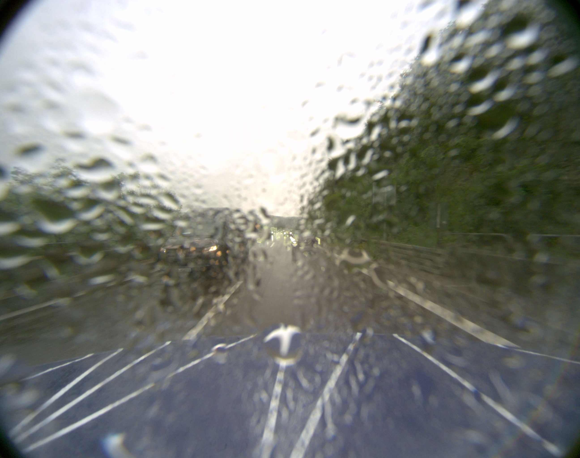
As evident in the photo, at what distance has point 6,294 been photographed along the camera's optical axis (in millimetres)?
5020

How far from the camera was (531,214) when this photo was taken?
8.07m

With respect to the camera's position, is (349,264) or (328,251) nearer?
(349,264)

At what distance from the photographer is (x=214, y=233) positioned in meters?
8.32

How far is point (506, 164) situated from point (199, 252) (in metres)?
14.4

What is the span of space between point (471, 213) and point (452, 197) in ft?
7.48

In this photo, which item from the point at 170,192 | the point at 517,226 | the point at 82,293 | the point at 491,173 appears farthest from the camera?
the point at 170,192

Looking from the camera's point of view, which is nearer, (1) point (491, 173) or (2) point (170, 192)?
(1) point (491, 173)

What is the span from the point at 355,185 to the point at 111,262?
27.0m

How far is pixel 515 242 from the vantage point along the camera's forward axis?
27.5 feet

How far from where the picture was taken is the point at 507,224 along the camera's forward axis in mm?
8636

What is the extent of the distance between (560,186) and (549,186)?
0.86m

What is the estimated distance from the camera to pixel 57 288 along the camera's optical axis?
593cm

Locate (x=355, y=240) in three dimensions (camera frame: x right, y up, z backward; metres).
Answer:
(3.82, -0.52, -12.00)

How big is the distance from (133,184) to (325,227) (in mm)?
26543

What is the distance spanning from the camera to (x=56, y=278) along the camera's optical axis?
6.08m

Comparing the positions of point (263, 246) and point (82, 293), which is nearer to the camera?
point (82, 293)

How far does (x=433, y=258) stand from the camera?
5356 mm

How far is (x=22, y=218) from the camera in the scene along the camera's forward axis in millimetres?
9978

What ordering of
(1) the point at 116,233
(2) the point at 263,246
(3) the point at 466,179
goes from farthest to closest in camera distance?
(1) the point at 116,233 > (2) the point at 263,246 > (3) the point at 466,179

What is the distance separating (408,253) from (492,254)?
201 inches

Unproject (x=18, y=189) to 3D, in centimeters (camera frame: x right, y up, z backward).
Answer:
(-1526, 234, -1139)

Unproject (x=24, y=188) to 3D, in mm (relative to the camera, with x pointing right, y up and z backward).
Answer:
(-14867, 2363, -11347)
